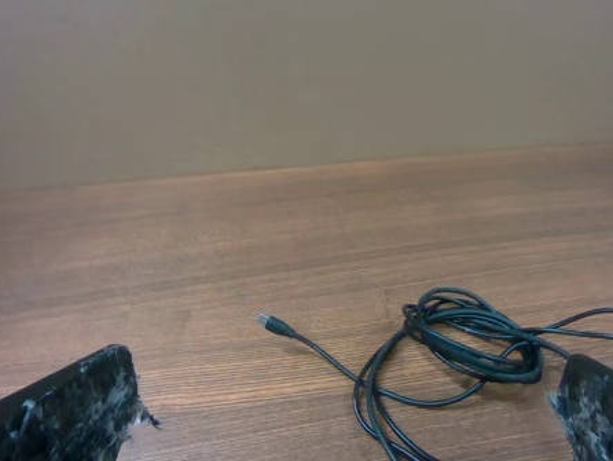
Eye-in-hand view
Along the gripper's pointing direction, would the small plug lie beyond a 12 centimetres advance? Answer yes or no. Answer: yes
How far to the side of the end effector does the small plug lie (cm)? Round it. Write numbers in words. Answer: six centimetres left
